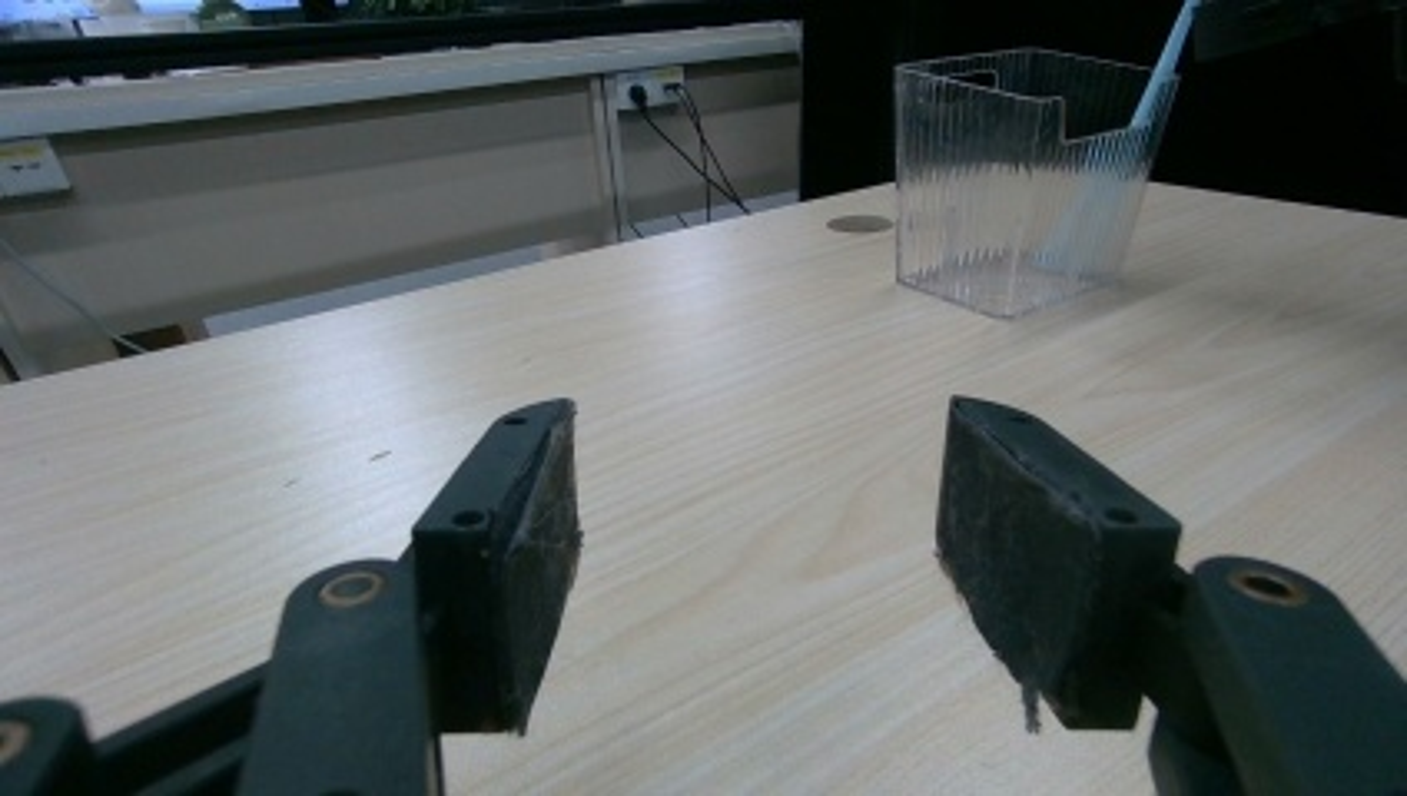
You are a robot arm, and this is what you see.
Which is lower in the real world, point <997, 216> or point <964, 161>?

point <997, 216>

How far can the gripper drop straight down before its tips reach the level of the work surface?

8.8 cm

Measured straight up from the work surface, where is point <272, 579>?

0.0 cm

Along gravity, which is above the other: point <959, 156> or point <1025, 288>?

point <959, 156>

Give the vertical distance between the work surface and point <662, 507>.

0.0 cm

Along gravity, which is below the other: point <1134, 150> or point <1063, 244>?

point <1063, 244>

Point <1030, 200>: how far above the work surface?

6.1 cm

